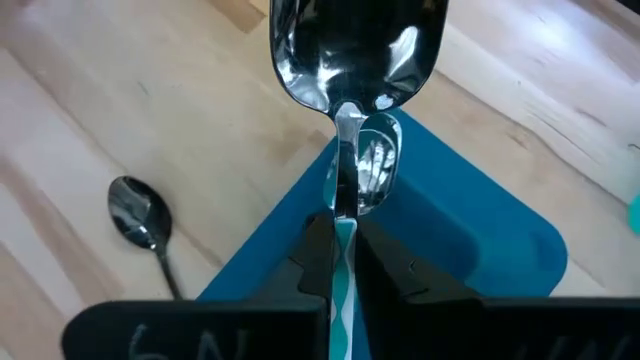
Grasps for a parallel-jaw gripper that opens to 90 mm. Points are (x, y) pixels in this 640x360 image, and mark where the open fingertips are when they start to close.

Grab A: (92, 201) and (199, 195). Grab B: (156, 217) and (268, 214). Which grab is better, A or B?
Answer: A

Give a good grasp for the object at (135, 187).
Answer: [[106, 218], [184, 210]]

